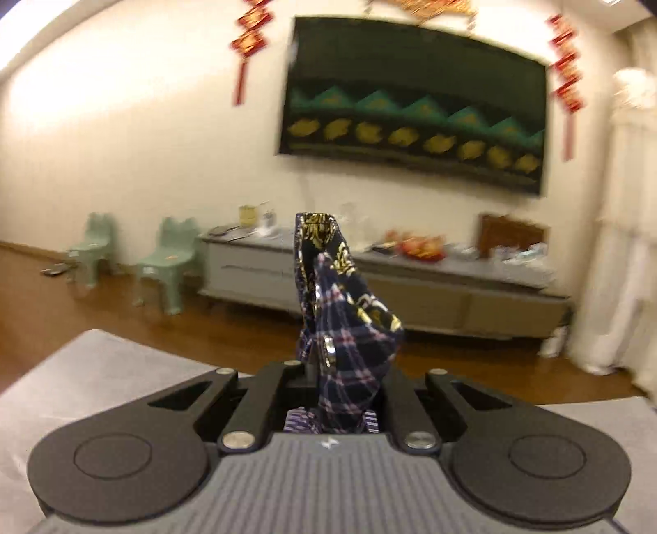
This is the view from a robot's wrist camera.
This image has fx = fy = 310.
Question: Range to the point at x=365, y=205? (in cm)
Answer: 145.3 cm.

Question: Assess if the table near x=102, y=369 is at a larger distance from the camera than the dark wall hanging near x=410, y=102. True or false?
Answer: False.

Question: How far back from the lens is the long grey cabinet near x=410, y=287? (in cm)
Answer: 123.2 cm.

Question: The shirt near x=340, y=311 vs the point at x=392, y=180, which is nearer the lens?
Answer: The shirt near x=340, y=311.

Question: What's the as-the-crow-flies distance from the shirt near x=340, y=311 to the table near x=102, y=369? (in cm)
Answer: 52.6 cm.

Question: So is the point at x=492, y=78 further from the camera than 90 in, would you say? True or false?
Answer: False.

